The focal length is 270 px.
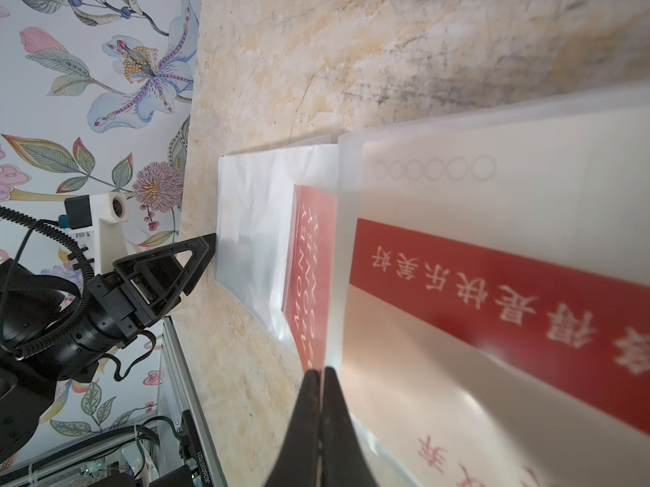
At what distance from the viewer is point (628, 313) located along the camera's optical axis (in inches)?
2.58

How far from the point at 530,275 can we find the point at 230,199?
11.35 inches

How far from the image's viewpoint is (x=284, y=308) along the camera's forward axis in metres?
0.223

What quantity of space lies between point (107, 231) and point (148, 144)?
267 mm

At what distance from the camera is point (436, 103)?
13.1 cm

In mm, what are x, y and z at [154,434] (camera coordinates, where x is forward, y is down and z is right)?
(668, 433, -414)

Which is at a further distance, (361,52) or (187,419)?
(187,419)

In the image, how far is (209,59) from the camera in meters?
0.360

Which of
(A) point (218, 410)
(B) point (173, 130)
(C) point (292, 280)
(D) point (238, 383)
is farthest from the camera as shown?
(B) point (173, 130)

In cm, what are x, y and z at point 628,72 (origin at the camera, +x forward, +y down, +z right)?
(8.6, -5.0, 9.5)

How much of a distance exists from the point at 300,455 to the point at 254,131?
0.261 meters

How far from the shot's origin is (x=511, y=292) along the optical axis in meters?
0.083

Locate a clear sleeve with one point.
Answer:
[349,210]

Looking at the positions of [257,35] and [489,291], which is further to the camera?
[257,35]

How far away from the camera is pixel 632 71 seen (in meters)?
0.085

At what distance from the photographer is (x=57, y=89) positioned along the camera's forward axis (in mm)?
373

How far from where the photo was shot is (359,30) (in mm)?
165

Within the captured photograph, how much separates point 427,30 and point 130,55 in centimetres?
47.8
